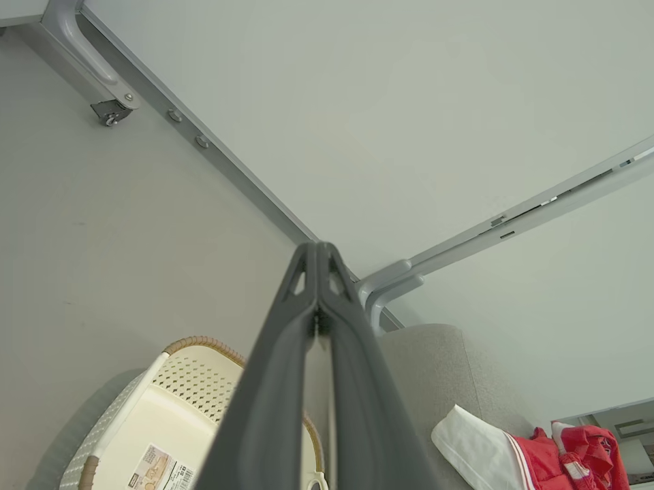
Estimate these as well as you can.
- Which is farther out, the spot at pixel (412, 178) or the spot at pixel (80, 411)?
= spot at pixel (412, 178)
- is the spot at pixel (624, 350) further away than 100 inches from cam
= no
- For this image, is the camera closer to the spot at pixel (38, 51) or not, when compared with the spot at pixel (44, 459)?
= no
